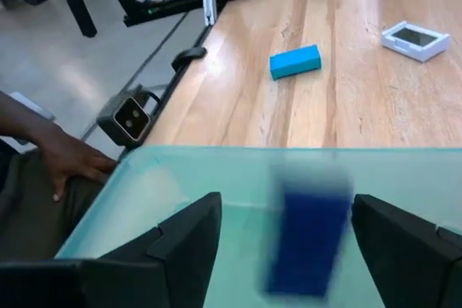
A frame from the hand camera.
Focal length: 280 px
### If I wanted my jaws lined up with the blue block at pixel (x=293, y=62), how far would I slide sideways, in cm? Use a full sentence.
Laterally, the blue block at pixel (x=293, y=62) lies away from the gripper tips by 3.0 cm to the right.

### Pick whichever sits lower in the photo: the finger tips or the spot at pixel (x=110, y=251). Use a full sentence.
In the photo, the spot at pixel (x=110, y=251) appears lower than the finger tips.

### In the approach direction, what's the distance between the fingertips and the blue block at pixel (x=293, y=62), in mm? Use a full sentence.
The axial distance from the jaws to the blue block at pixel (x=293, y=62) is 258 mm.

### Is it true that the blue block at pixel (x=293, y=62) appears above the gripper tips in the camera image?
Yes.

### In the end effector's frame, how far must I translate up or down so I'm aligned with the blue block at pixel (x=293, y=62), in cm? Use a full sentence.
The up/down move of the end effector in its own frame that lines it up with the blue block at pixel (x=293, y=62) is 4.3 cm up.

